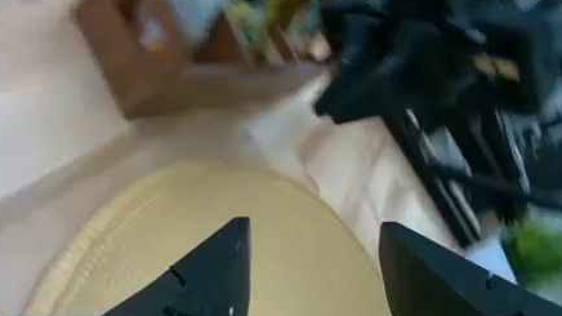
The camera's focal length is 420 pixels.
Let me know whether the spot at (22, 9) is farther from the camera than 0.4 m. Nope.
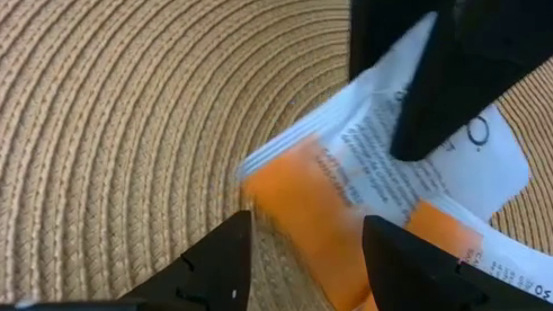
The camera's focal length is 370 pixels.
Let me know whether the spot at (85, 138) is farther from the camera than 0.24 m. Nope.
